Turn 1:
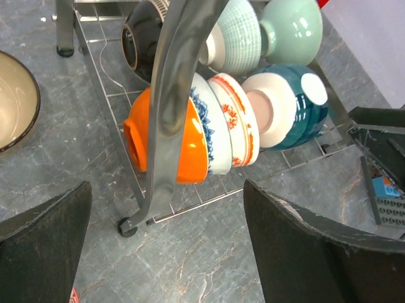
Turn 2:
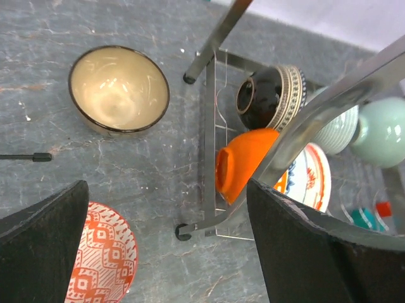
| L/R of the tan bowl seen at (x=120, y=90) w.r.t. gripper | Left |
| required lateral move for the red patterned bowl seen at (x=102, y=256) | Left |
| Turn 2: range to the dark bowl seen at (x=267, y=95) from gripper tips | 26.8 centimetres |
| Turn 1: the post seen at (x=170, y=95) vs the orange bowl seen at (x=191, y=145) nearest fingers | The post |
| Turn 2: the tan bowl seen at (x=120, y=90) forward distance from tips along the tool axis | 24.7 centimetres |
